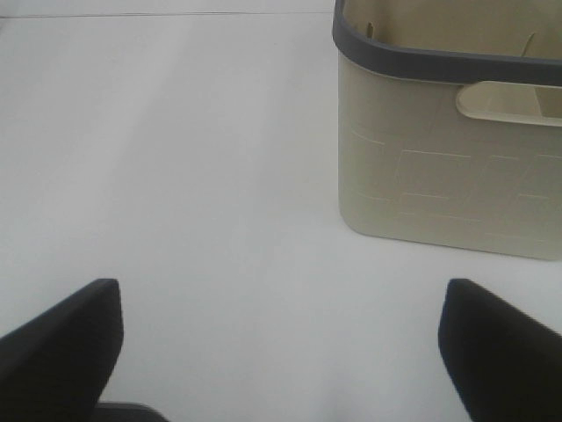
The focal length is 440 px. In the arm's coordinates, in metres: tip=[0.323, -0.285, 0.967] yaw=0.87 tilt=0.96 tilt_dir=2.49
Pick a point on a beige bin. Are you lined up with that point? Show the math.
Beige bin: pixel (439, 176)
Spot straight below the gripper: below the picture
Error right in the picture: about 0.108 m
Error up in the picture: about 0.145 m
Picture right, in the arm's axes = (cos(yaw), sin(yaw)) = (cos(0.87), sin(0.87)) = (0.645, 0.764)
Picture up, in the arm's axes = (-sin(yaw), cos(yaw)) = (-0.764, 0.645)
Move = error right * picture right + error up * picture up = 0.108 * (0.645, 0.764) + 0.145 * (-0.764, 0.645) = (-0.041, 0.176) m
New position = tip + move = (0.323, -0.285) + (-0.041, 0.176) = (0.282, -0.109) m
Length of the move = sqrt((-0.041)^2 + 0.176^2) = 0.181 m
Lined up (within 0.02 m)? 0.181 >= 0.02, so no
